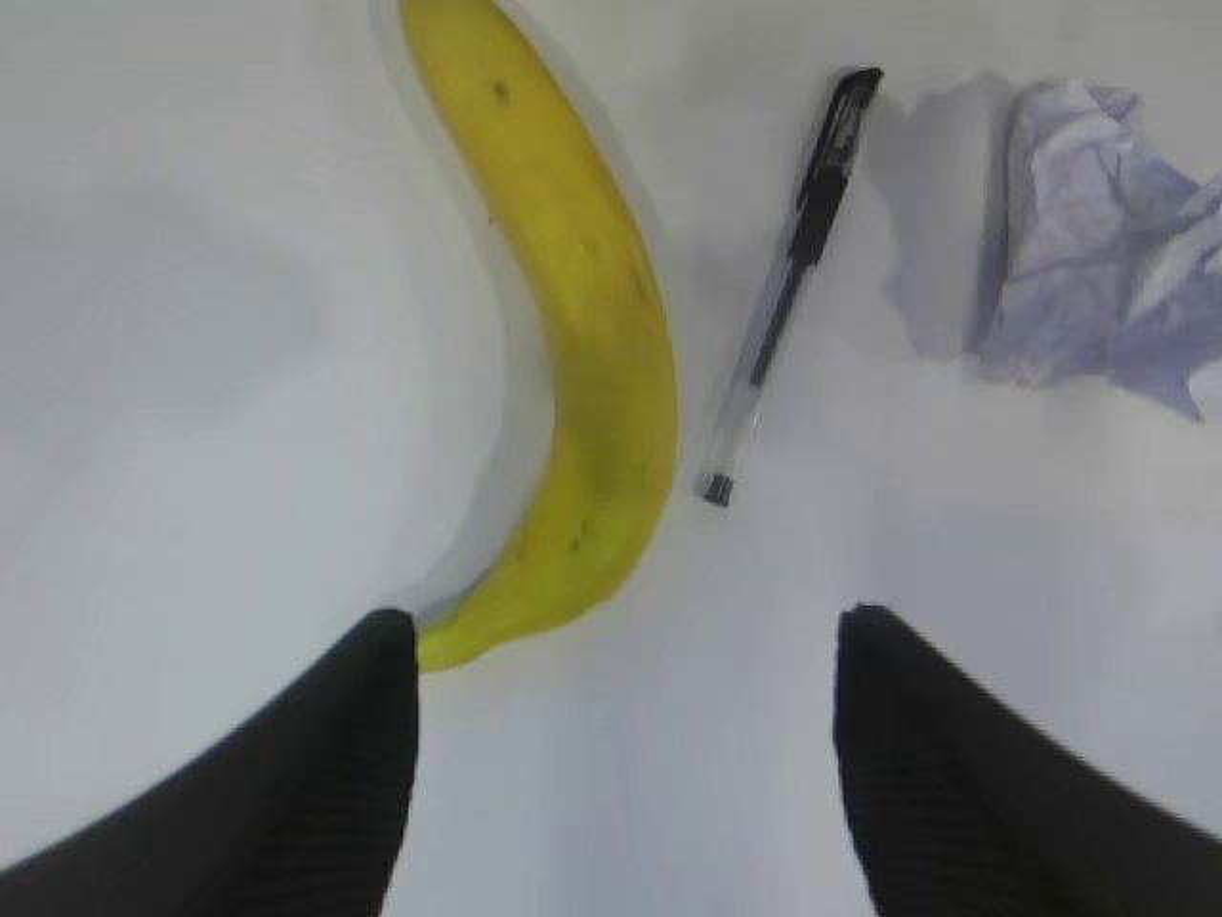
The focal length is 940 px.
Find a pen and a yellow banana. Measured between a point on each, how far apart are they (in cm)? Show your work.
Pen: at (825, 182), depth ≈ 30.4 cm
Yellow banana: at (558, 205), depth ≈ 25.5 cm
Difference across the image ≈ 8.6 cm
Depth difference = 30.4 − 25.5 = 4.9 cm
Straight-line distance = √(difference across the image² + depth difference²) = √(8.6² + 4.9²) = 9.9 cm
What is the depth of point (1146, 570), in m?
0.329
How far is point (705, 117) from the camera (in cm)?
30.5
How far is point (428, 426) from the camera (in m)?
0.281
